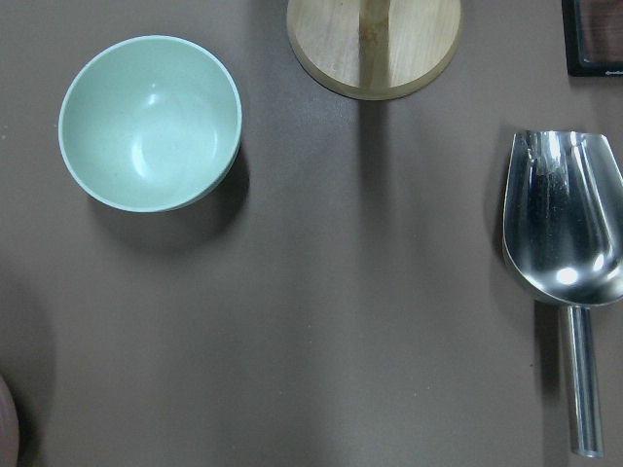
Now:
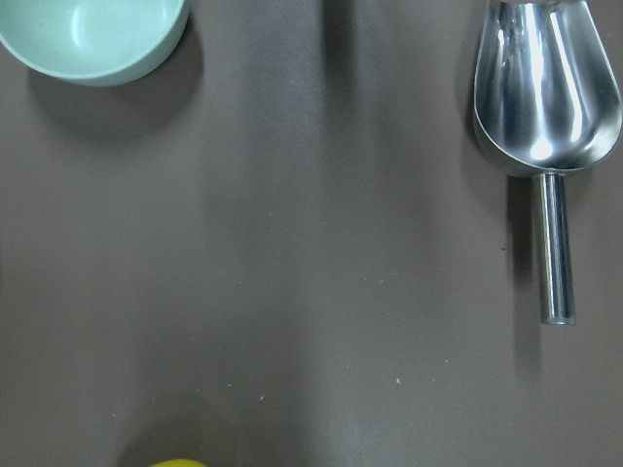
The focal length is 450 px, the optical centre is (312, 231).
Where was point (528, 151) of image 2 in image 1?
[554, 279]
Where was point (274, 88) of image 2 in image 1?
[313, 206]
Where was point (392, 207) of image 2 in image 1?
[424, 323]
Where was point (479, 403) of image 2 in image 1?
out of view
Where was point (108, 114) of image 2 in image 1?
[161, 228]
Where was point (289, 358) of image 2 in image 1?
out of view
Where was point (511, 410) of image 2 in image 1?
out of view
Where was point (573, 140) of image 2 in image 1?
[598, 270]
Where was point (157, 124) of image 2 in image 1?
[205, 238]
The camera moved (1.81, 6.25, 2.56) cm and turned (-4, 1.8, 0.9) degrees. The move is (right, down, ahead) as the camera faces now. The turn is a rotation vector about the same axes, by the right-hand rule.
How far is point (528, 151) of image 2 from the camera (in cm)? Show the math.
Same point in image 1: (554, 279)
Lens distortion: small
With the camera's turn undone = (554, 279) rotated by (4, -1.8, -0.9) degrees = (535, 243)
Parallax in y = 243 - 151 = 92 px
Pixels from centre = 243 - 231 = 12 px
Depth = (focal length * move down - pixels from centre * move ahead) / parallax = (450 * 6.25 - 12 * 2.56) / 92 = (2812.5 - 30.72) / 92 = 2781.78 / 92 = 30.2 cm
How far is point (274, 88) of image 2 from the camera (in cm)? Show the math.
Same point in image 1: (313, 206)
Lens distortion: small
With the camera's turn undone = (313, 206) rotated by (4, -1.8, -0.9) degrees = (298, 174)
Parallax in y = 174 - 88 = 86 px
Pixels from centre = 174 - 231 = -57 px
Depth = (focal length * move down - pixels from centre * move ahead) / parallax = (450 * 6.25 - (-57) * 2.56) / 86 = (2812.5 - (-145.92)) / 86 = 2958.42 / 86 = 34.4 cm
